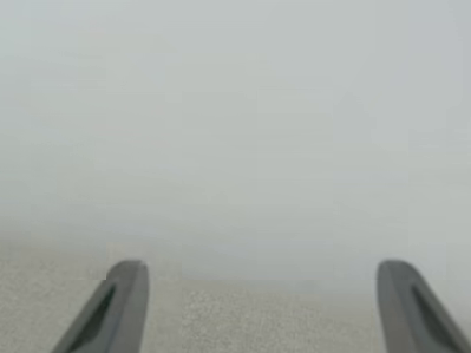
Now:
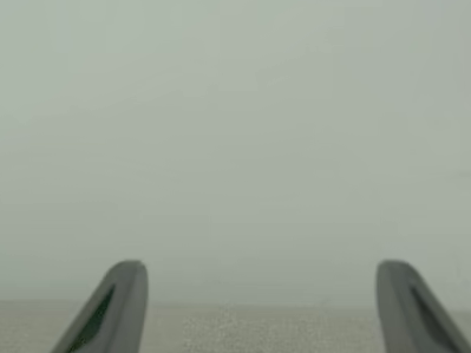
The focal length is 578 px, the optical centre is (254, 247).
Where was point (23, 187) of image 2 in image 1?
[10, 117]
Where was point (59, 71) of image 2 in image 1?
out of view
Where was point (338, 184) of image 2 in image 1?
[340, 165]
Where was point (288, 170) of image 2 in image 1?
[291, 142]
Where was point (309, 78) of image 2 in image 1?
[328, 48]
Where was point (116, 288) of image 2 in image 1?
on the gripper
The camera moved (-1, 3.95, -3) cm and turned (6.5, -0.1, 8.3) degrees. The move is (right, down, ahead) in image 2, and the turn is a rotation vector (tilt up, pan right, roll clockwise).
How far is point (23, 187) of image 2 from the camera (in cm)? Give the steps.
In image 1: (10, 117)
Lens distortion: small
Without the rotation = (10, 117) rotated by (-6.5, 0.1, -8.3) degrees = (4, 220)
Shift in y = 220 − 187 = 33 px
Pixels from centre = 220 − 247 = -27 px
Depth = (focal length × move down − pixels from centre × move ahead) / shift = (578 × 3.95 − (-27) × (-3)) / 33 = (2283.1 − 81) / 33 = 2202.1 / 33 = 66.7 cm
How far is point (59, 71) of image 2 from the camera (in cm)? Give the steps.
In image 1: out of view, so can't triangulate
Estimated depth ≈ 60.8 cm
